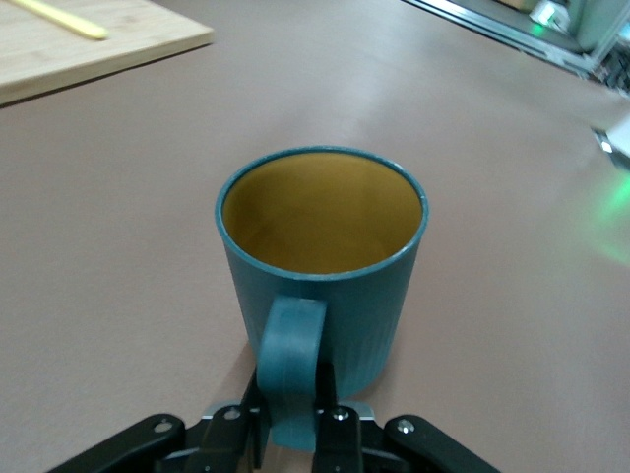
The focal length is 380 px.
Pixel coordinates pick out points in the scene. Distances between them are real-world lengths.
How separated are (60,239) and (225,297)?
0.332ft

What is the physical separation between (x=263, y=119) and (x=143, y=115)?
11.5 cm

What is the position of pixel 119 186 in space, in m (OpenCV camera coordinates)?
(-0.139, -0.038, 0.265)

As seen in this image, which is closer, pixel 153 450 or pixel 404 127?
pixel 153 450

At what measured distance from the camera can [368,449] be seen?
0.352 ft

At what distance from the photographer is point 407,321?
9.87 inches

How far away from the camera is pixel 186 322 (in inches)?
8.09

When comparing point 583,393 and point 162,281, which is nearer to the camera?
point 162,281

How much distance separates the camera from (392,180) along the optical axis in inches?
6.48

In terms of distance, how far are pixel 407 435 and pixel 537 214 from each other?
389mm

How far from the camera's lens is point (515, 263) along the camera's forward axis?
0.335 metres

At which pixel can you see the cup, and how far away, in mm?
(325,247), 196 mm

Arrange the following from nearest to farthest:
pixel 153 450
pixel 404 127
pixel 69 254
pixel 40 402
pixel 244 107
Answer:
1. pixel 153 450
2. pixel 40 402
3. pixel 69 254
4. pixel 244 107
5. pixel 404 127

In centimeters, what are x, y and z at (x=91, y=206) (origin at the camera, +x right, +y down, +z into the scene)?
(-14.7, -2.2, 24.5)

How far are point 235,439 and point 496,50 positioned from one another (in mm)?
1247

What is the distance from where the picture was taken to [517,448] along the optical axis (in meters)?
0.207

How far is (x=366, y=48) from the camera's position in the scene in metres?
0.707

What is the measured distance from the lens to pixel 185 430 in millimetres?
115
